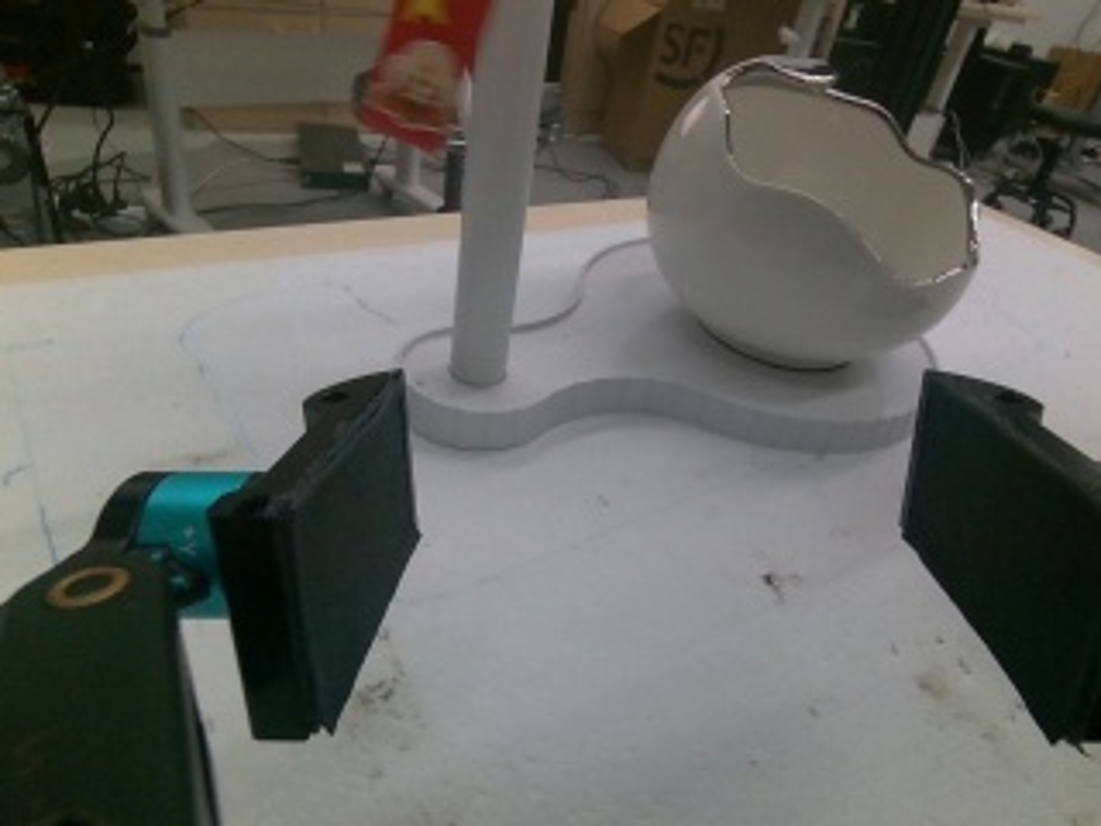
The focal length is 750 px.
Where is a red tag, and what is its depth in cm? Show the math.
Location: (431, 43)
Edge pixels: (380, 53), (460, 76)
Size in the image = sqrt((460 - 380)^2 + (76 - 53)^2) = 83 px
Physical size: about 1.9 cm
Depth = focal length * physical size / size in the image = 750 * 1.9 / 83 = 17.2 cm
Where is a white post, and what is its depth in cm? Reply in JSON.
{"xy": [517, 36], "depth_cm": 20.2}
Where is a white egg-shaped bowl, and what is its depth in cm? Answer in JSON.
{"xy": [817, 249], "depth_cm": 25.6}
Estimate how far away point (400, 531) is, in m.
0.102
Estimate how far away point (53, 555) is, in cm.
18.9
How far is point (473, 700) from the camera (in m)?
0.178
